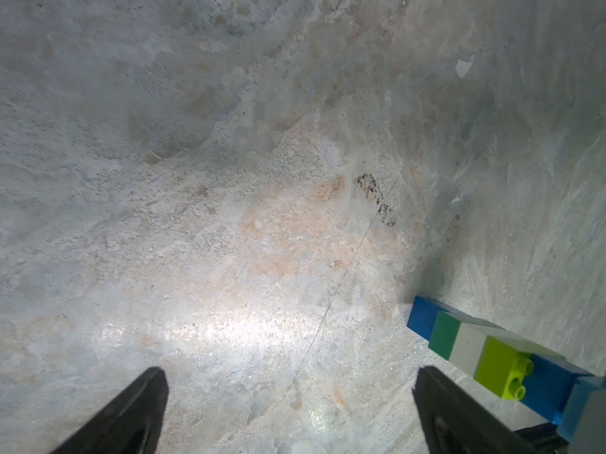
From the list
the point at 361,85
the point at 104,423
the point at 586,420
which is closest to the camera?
the point at 104,423

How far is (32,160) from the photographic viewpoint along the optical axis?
0.135 metres

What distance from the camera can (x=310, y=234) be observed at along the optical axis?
0.680ft

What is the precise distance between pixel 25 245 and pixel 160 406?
0.430 feet

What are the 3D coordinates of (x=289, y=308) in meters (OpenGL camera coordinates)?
(-0.012, -0.064, -0.209)

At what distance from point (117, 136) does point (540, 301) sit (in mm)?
492

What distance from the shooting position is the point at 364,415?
0.848 ft

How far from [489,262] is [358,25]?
0.267m

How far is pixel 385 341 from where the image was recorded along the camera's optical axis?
0.836 ft

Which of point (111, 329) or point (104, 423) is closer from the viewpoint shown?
point (104, 423)

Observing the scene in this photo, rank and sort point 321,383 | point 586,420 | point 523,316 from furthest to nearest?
1. point 523,316
2. point 321,383
3. point 586,420

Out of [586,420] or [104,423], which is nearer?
[104,423]

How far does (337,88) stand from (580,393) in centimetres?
23.6

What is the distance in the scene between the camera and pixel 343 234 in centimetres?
21.9

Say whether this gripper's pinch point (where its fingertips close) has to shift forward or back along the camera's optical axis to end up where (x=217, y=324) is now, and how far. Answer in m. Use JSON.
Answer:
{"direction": "forward", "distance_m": 0.094}

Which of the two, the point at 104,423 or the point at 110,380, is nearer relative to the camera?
the point at 104,423

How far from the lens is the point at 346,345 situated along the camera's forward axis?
0.777 feet

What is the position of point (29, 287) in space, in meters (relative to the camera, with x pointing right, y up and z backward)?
(-0.161, -0.033, -0.142)

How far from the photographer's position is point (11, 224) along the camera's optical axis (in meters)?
0.135

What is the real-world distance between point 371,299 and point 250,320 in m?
0.113

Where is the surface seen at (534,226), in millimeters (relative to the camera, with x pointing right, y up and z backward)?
(278, 0, -321)

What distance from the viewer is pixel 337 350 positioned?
0.768ft

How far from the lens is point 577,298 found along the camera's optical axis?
0.387m

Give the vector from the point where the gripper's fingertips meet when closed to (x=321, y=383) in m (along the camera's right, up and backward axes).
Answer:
(0.021, -0.082, -0.138)

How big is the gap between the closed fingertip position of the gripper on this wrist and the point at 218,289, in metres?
0.108

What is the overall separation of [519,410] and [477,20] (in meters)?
0.460

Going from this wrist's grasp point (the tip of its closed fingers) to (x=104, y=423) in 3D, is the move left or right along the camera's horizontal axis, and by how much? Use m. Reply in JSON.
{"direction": "left", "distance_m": 0.048}
